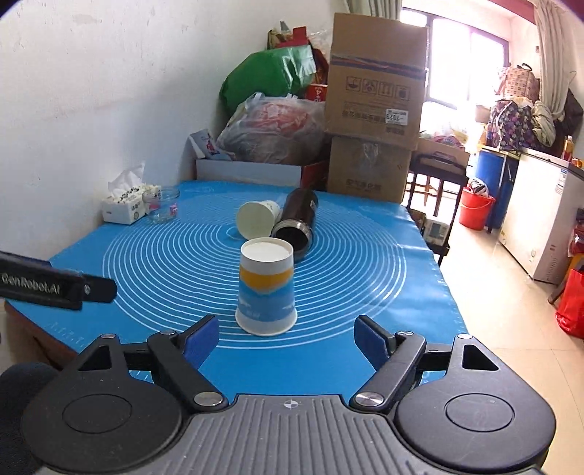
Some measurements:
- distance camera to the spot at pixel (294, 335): 27.3 cm.
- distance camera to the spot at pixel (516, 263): 147.5 cm.
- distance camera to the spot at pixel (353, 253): 44.3 cm.
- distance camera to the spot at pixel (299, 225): 38.0 cm.
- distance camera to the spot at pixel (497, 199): 182.3 cm.
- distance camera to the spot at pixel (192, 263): 38.0 cm.
